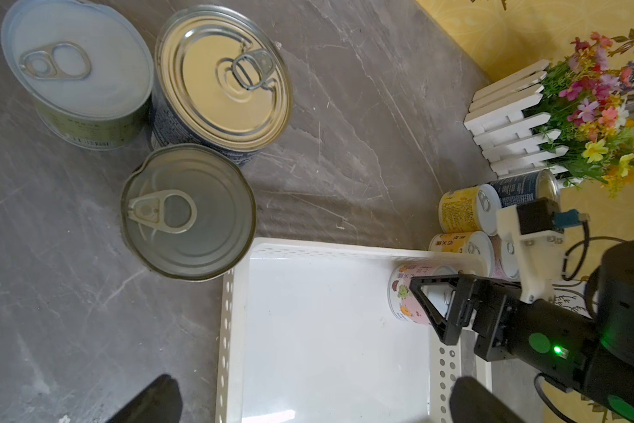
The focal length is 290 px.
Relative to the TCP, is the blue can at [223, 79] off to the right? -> Nope
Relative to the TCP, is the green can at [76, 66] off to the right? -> Nope
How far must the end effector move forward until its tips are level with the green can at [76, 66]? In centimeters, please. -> Still 13.9 cm.
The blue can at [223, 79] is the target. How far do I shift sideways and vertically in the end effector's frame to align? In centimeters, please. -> Go 5.5 cm left and 8.6 cm up.
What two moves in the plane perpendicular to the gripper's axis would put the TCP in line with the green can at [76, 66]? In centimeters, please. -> Move 14.6 cm left and 9.3 cm up.
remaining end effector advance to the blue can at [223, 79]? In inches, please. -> Still 5.4 in.
